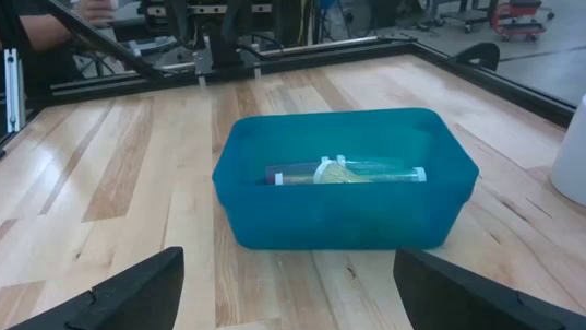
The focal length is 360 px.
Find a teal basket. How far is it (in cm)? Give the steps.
Location: (397, 214)
Endpoints: (215, 184), (477, 176)
Apparent size = sqrt((477 - 215)^2 + (184 - 176)^2) = 262 px
Physical size: about 17.6 cm
Distance = focal length * physical size / apparent size = 360 * 17.6 / 262 = 24.2 cm
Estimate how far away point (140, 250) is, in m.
0.310
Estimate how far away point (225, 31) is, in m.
0.445
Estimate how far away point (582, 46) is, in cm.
261.6
